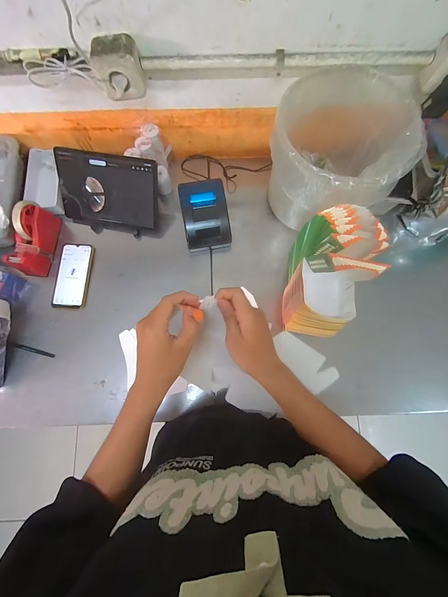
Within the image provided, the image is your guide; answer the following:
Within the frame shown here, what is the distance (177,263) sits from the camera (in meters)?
0.650

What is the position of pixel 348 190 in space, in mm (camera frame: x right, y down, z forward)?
(219, -190, 450)

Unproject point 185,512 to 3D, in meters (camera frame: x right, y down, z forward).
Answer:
(-0.040, 0.223, 0.267)

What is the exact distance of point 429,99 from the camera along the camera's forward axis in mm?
518

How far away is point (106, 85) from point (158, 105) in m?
0.125

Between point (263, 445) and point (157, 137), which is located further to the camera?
point (157, 137)

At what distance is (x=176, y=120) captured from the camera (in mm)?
620

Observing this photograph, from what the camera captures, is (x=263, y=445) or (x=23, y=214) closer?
(x=263, y=445)

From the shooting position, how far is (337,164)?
0.640 m

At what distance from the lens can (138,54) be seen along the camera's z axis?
46.1cm

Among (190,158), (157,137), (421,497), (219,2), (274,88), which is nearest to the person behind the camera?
(421,497)

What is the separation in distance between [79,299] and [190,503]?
0.537 meters

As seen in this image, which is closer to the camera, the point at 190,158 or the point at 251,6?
the point at 251,6

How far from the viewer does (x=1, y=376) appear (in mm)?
597

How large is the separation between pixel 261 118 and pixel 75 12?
1.257ft

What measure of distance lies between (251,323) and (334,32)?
0.537 metres

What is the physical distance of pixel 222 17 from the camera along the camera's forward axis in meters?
0.429

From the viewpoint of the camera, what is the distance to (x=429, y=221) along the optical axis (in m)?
0.628

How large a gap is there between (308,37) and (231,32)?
13.9cm

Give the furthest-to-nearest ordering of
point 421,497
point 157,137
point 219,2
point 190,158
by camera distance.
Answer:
point 190,158 > point 157,137 > point 219,2 > point 421,497

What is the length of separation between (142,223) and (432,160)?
73.2 cm

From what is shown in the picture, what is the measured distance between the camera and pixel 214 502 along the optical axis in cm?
27.5

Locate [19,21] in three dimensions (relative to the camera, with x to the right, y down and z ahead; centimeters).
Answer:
(-34.1, -46.2, 42.6)
